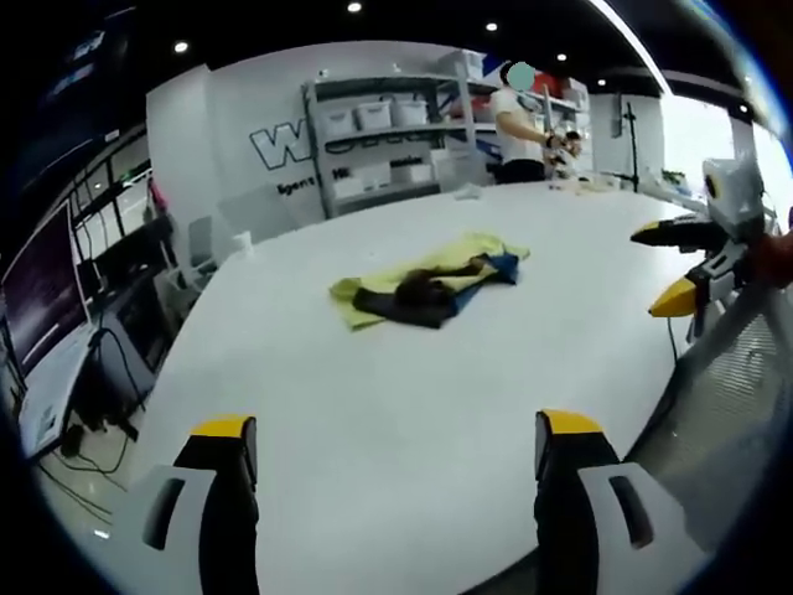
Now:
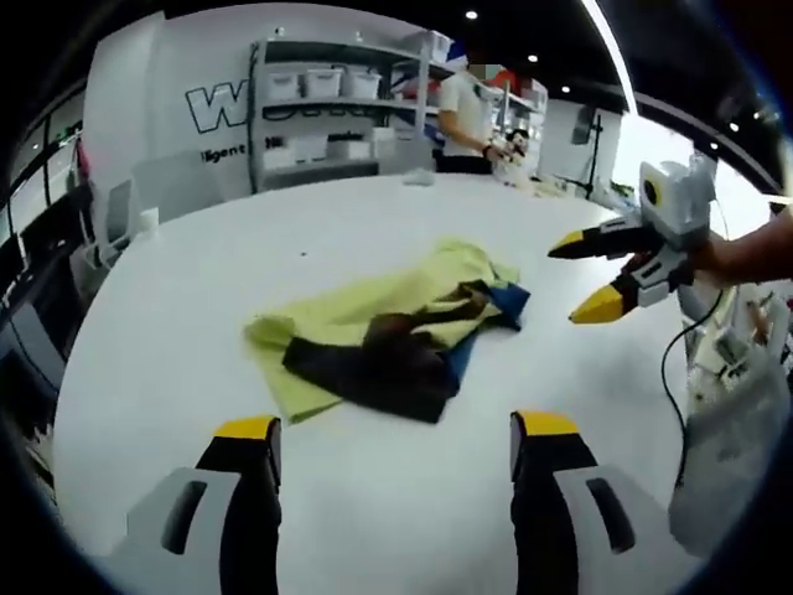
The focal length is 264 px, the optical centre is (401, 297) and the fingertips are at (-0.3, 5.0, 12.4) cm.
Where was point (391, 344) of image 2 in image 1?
[415, 285]
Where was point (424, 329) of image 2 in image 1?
[438, 279]
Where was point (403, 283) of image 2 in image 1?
[431, 258]
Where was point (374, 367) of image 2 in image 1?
[403, 299]
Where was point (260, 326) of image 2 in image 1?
[339, 286]
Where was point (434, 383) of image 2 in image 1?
[438, 305]
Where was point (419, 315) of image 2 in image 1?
[434, 270]
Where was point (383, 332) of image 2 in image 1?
[410, 279]
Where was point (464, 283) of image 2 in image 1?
[474, 256]
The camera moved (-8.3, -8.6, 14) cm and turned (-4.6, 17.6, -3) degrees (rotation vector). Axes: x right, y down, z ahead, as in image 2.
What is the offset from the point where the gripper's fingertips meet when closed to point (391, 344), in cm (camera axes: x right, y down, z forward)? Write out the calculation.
Match in image 1: (415, 285)
Lens distortion: small
Without the rotation = (415, 285) rotated by (4.6, -17.6, 3) degrees = (333, 261)
Shift in y = 261 - 344 = -83 px
Pixels from centre = 261 - 297 = -36 px
Depth = (focal length * move down - pixels from centre * move ahead) / shift = (264 * (-8.6) - (-36) * 14) / (-83) = (-2270.4 - (-504)) / (-83) = -1766.4 / (-83) = 21.3 cm
Right of the camera = (x - centre x) * depth / focal length = (391 - 401) * 21.3 / 264 = -0.8 cm
Down from the camera = (y - centre y) * depth / focal length = (344 - 297) * 21.3 / 264 = 3.8 cm
Offset = (right, down, depth) - fingertips = (-0.8, 3.8, 21.3) - (-0.3, 5.0, 12.4) = (-0.5, -1.2, 8.9) cm
Would the fingertips close on that exact spot? no
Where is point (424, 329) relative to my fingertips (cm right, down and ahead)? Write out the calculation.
Match in image 1: (438, 279)
Lens distortion: small
Without the rotation = (438, 279) rotated by (4.6, -17.6, 3) degrees = (358, 257)
Shift in y = 257 - 329 = -72 px
Pixels from centre = 257 - 297 = -40 px
Depth = (focal length * move down - pixels from centre * move ahead) / shift = (264 * (-8.6) - (-40) * 14) / (-72) = (-2270.4 - (-560)) / (-72) = -1710.4 / (-72) = 23.8 cm
Right of the camera = (x - centre x) * depth / focal length = (424 - 401) * 23.8 / 264 = 2.1 cm
Down from the camera = (y - centre y) * depth / focal length = (329 - 297) * 23.8 / 264 = 2.9 cm
Offset = (right, down, depth) - fingertips = (2.1, 2.9, 23.8) - (-0.3, 5.0, 12.4) = (2.4, -2.1, 11.4) cm
Would the fingertips close on that exact spot? no
